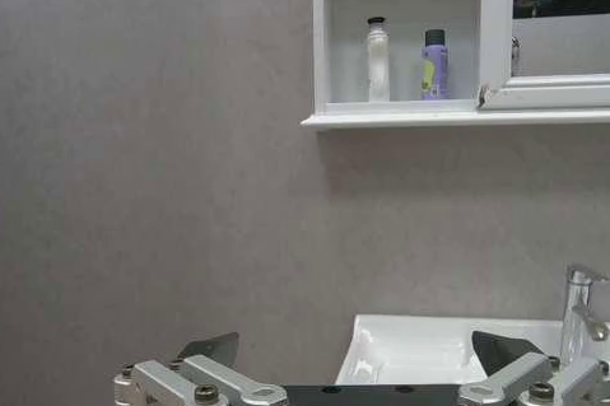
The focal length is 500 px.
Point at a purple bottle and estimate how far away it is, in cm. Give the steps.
Pixel: (434, 54)
Edge pixels: (434, 29), (434, 98)
Span in the image = 98 - 29 = 69 px
Actual span ~ 11.3 cm
Depth = focal length * actual span / span in the image = 500 * 11.3 / 69 = 81.9 cm
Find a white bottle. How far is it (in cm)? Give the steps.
Pixel: (377, 36)
Edge pixels: (376, 17), (380, 101)
Span in the image = sqrt((380 - 376)**2 + (101 - 17)**2) = 84 px
Actual span ~ 14.2 cm
Depth = focal length * actual span / span in the image = 500 * 14.2 / 84 = 84.5 cm
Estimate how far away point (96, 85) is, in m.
1.01
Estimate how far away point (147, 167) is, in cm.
101.3
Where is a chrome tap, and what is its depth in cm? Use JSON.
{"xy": [581, 322], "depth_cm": 83.0}
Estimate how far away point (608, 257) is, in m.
0.89
